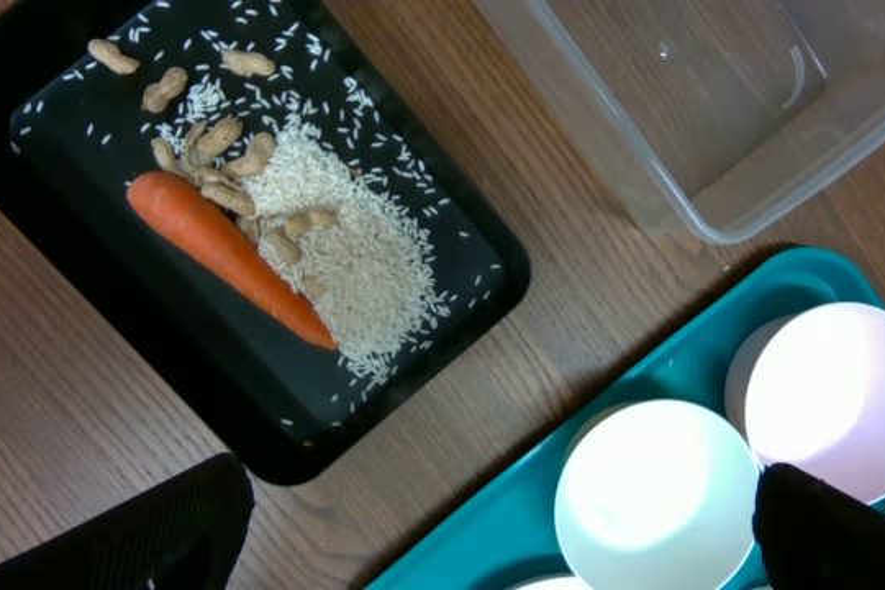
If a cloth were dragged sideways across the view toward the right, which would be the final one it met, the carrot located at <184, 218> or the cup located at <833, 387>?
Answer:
the cup
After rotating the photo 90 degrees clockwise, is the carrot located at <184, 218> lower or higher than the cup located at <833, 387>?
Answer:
higher
